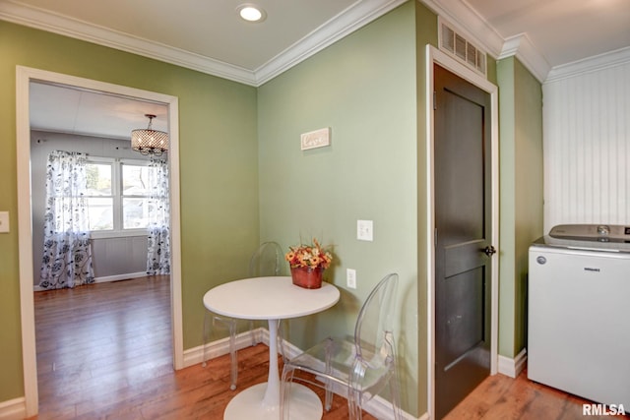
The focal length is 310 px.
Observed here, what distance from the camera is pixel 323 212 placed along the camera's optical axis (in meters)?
2.30

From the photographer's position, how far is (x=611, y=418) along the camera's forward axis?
192cm

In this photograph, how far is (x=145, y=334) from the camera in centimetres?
319

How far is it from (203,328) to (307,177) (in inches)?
60.6

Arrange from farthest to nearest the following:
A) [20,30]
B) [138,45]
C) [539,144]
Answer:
[539,144] > [138,45] > [20,30]

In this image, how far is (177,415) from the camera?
194cm

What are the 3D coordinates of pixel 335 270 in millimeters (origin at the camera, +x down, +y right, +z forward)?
(434, 144, 2227)

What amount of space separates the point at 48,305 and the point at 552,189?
6.02 m

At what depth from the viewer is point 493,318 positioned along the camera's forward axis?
2.38 m

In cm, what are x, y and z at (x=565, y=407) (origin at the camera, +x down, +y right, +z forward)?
(128, 162, 202)

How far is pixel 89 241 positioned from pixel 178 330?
3934mm

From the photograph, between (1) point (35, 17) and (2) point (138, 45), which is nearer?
(1) point (35, 17)

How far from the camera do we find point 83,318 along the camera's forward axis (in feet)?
12.1

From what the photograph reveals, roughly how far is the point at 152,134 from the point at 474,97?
3589 millimetres

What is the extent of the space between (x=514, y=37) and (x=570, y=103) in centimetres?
99

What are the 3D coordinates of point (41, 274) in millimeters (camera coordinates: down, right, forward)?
(1017, -4274, 4895)

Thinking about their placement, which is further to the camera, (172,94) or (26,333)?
(172,94)

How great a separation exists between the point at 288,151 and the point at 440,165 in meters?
1.23

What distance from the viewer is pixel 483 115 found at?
2.27 meters

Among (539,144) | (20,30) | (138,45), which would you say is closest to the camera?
(20,30)

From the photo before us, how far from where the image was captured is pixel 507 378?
7.71 ft

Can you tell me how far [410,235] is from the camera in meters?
1.73

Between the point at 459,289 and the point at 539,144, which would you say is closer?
the point at 459,289
